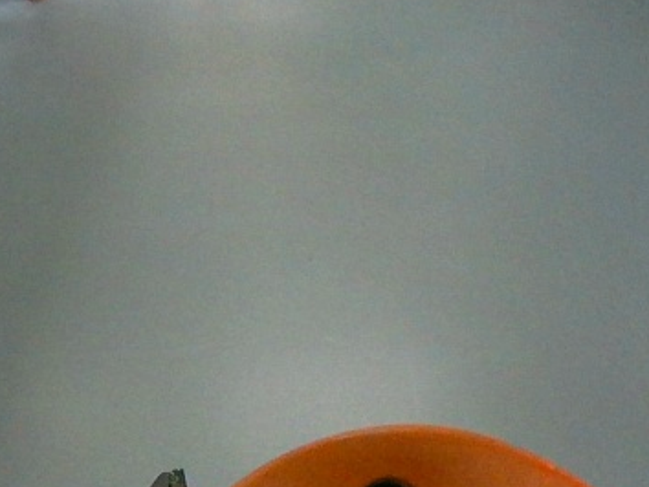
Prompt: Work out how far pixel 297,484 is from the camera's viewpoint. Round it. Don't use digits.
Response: seven centimetres

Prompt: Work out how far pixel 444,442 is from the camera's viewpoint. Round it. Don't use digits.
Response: seven centimetres

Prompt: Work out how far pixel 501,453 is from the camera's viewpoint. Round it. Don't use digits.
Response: seven centimetres

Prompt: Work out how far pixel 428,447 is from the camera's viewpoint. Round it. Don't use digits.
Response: seven centimetres

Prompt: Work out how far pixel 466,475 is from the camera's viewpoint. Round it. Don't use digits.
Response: seven centimetres

